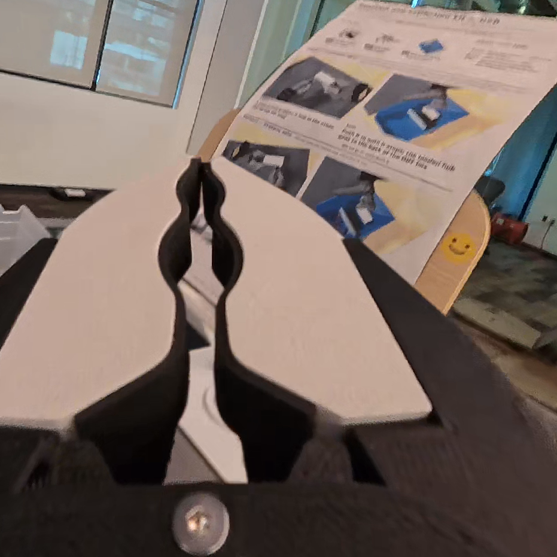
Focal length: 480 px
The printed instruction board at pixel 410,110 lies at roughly 18.3 inches from the camera.
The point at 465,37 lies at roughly 19.9 inches from the camera.
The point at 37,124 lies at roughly 111.5 inches from the camera.
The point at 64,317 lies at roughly 3.0 inches from the camera.
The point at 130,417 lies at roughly 2.8 inches from the camera.
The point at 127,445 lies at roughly 3.0 inches from the camera.
